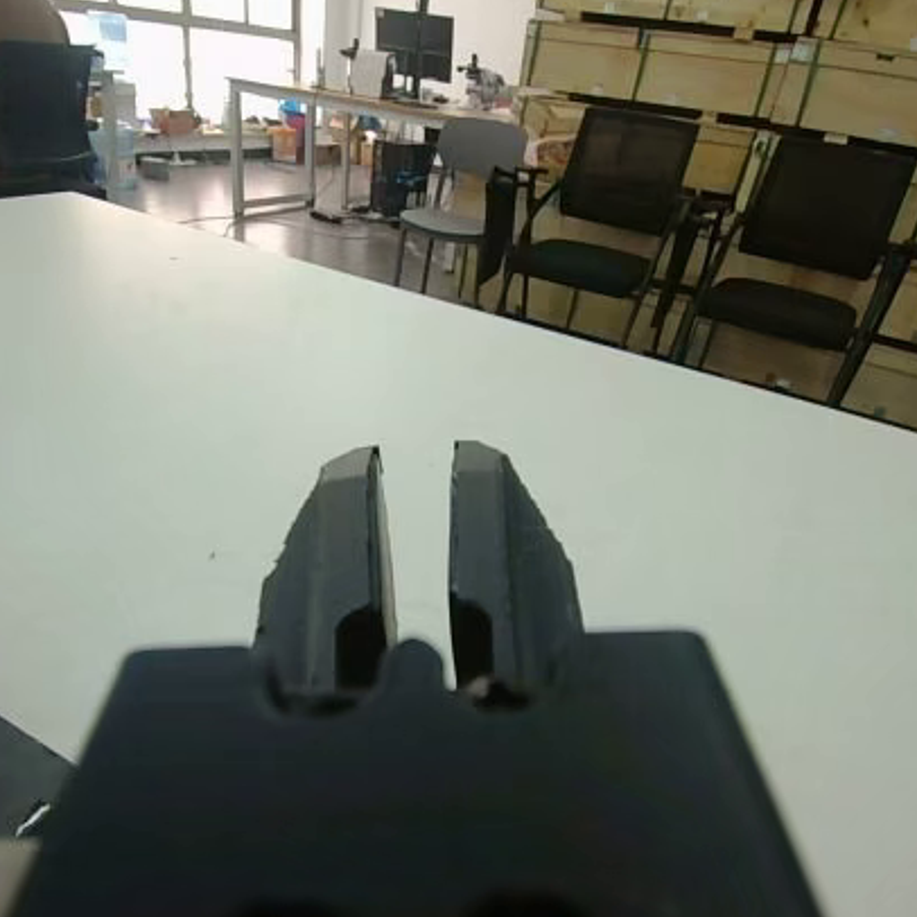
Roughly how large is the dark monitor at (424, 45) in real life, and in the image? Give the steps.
Real size ≈ 48.6 cm
Edge pixels: (376, 45), (452, 45)
Apparent size = 452 − 376 = 76 px
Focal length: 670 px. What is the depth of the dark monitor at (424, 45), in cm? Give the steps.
Distance = focal length × real size ÷ apparent size = 670 × 48.6 ÷ 76 = 428.4 cm
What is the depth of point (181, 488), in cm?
34.3
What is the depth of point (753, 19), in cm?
254.5
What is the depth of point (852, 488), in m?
0.429
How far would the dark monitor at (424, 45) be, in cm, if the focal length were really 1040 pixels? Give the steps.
Distance = focal length × real size ÷ apparent size = 1040 × 48.6 ÷ 76 = 665.1 cm
